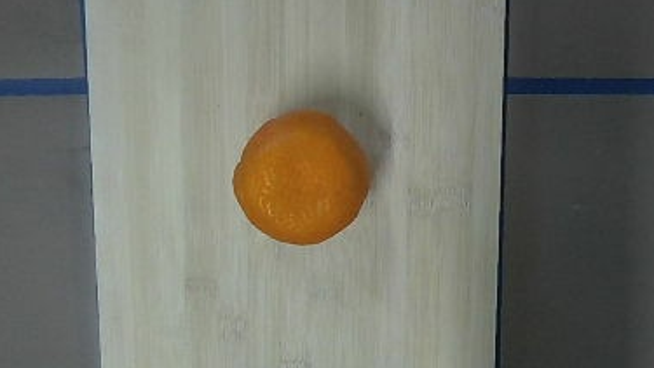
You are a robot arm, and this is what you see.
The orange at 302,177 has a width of 7.3 cm.
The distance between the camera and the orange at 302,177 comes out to 42.0 cm.
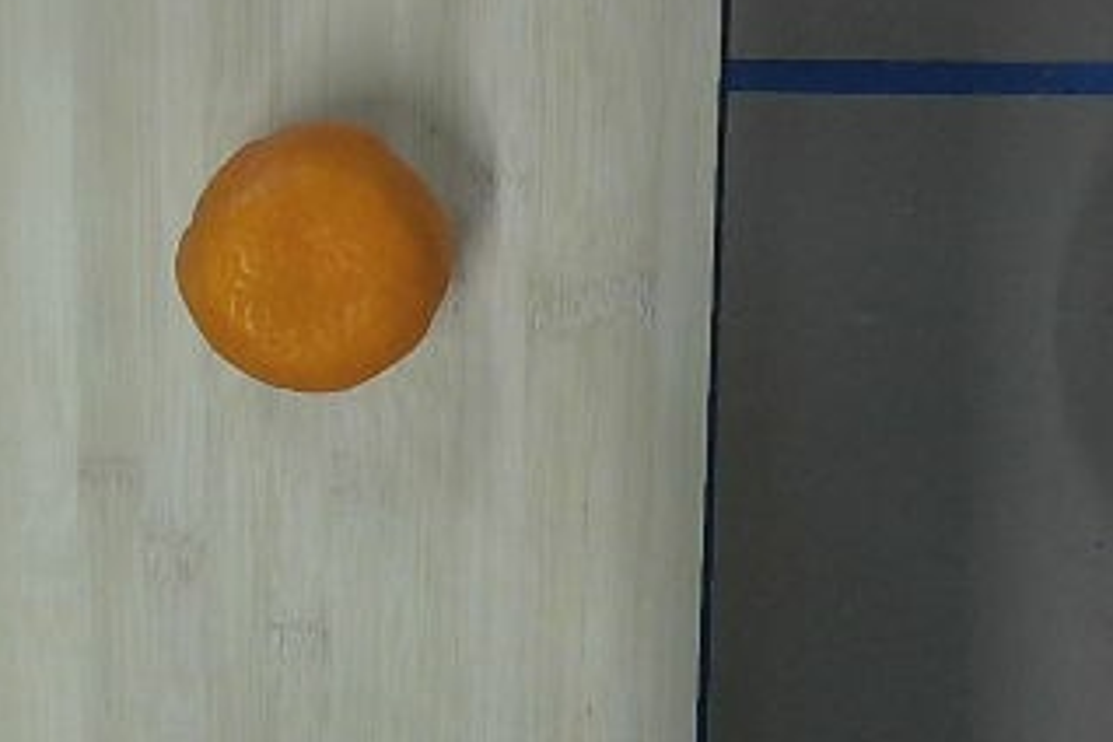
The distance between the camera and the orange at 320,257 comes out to 42.0 cm.
